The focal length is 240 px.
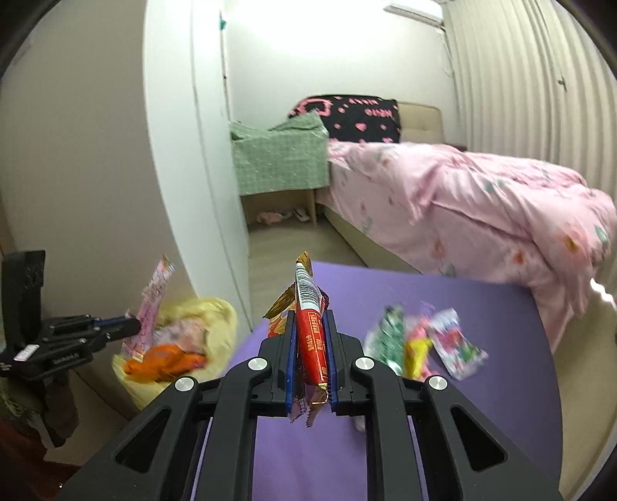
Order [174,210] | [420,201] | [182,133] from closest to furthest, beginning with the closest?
[174,210] < [182,133] < [420,201]

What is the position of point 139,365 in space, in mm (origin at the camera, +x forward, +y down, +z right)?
(279, 169, -271)

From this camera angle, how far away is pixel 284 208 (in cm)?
215.9

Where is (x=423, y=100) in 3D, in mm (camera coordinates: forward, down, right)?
(1948, -1731, 1243)

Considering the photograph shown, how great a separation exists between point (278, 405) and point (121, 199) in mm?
419

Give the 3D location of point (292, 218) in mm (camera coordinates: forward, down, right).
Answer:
(2190, -374, -160)

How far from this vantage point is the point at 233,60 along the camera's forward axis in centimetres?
147.0

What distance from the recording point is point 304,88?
174.9 cm

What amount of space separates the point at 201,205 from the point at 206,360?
0.407 metres

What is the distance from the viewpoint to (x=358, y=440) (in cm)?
21.6

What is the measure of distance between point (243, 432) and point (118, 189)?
424mm

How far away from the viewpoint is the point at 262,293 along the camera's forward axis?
1307 mm

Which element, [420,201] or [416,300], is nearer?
[416,300]

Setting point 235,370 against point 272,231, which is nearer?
point 235,370

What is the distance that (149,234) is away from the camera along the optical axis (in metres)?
0.349

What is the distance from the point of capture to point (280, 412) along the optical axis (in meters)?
0.066

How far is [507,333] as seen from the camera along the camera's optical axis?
0.951 ft

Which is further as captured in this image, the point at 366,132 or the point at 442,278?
the point at 366,132

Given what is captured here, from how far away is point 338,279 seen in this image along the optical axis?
49.7 centimetres

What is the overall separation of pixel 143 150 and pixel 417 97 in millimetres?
2681

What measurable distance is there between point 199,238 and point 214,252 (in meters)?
0.136

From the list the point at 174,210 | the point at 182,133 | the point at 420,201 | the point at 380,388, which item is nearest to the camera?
the point at 380,388

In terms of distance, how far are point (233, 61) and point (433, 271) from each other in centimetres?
221.1
